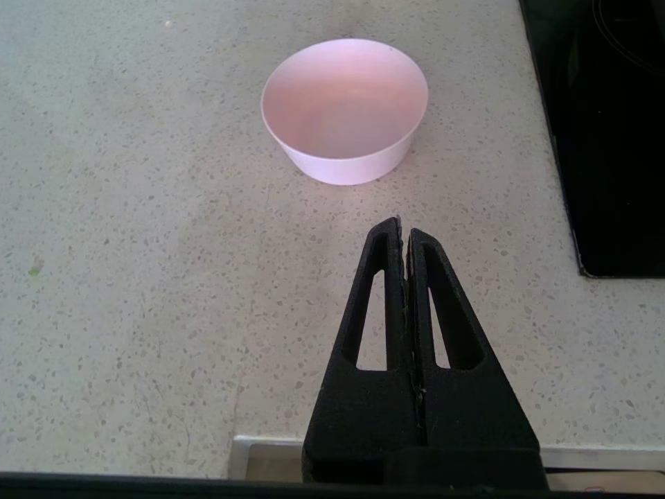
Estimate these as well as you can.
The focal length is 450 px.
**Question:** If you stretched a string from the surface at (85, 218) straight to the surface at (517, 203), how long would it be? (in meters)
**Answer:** About 0.336m

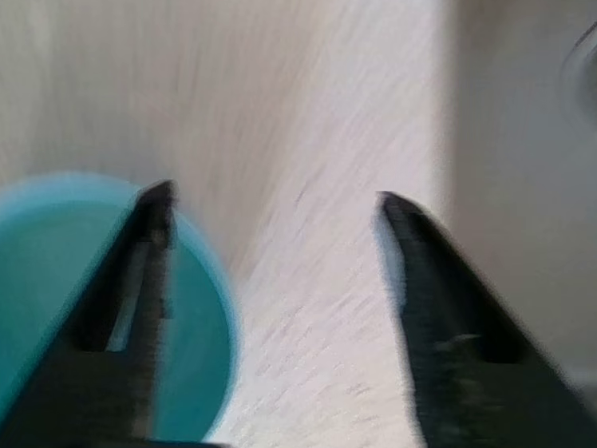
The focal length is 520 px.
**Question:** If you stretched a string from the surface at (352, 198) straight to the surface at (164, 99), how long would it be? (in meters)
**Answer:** About 0.090m

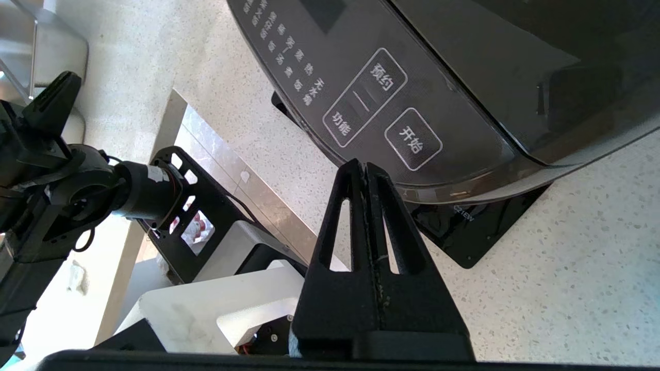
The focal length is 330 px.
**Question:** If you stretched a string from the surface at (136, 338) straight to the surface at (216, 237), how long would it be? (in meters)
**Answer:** About 0.296m

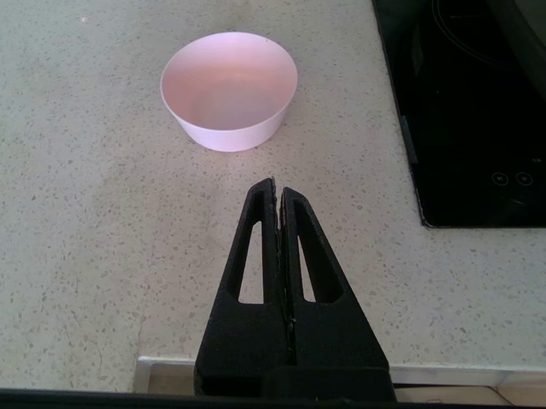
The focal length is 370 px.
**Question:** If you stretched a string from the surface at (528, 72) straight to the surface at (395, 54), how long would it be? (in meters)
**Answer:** About 0.128m

